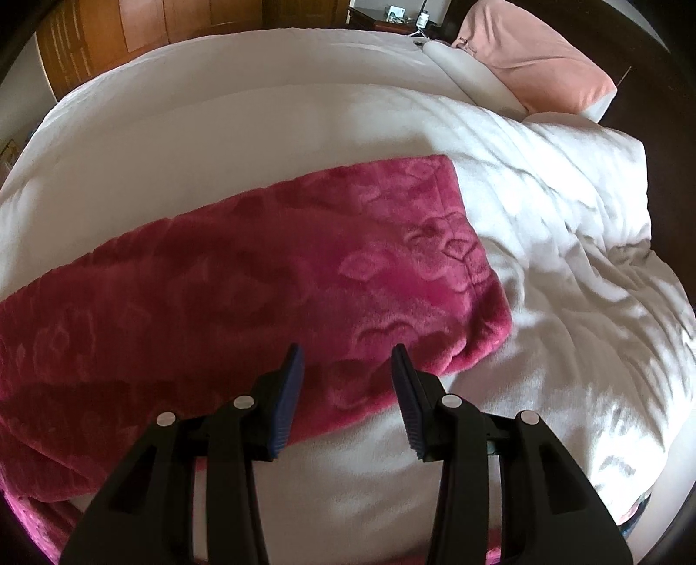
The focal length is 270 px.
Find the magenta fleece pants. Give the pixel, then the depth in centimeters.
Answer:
[261, 270], 16.1 centimeters

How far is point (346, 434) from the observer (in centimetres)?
16.0

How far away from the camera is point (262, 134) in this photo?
0.209 m

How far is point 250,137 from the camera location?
206mm

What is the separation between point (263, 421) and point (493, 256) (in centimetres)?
22.1

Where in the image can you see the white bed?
(544, 261)

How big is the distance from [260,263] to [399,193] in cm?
11.6

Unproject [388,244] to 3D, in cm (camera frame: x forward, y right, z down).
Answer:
(18.4, 3.0, -2.9)

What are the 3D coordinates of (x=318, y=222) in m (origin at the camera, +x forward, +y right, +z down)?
(0.178, -0.018, -0.043)

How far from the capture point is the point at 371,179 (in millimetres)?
195

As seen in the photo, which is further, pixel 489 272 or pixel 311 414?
pixel 489 272

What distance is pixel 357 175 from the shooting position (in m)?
0.194

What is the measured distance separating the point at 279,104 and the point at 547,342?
34.3 cm

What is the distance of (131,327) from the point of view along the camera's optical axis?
0.135 metres

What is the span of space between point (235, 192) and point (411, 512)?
0.286m

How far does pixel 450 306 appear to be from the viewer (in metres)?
0.179

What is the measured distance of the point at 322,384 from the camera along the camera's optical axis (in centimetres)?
14.7

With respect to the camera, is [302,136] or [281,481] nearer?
[281,481]

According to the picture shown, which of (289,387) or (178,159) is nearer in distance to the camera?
(289,387)
